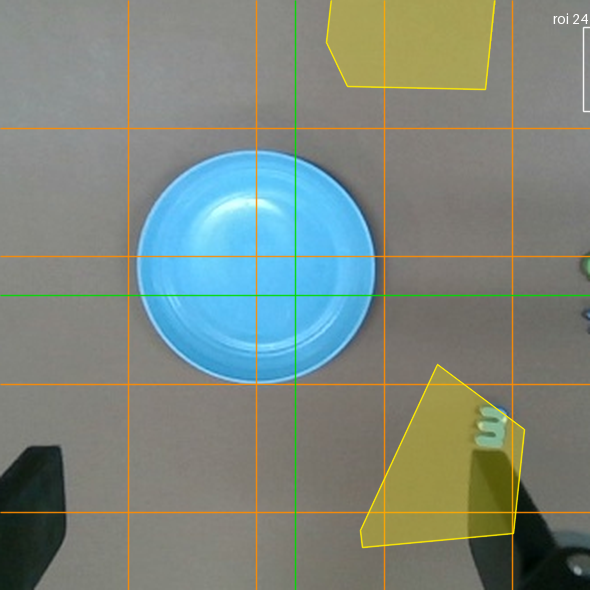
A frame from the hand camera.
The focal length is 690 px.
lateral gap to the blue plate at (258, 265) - 3.5 centimetres left
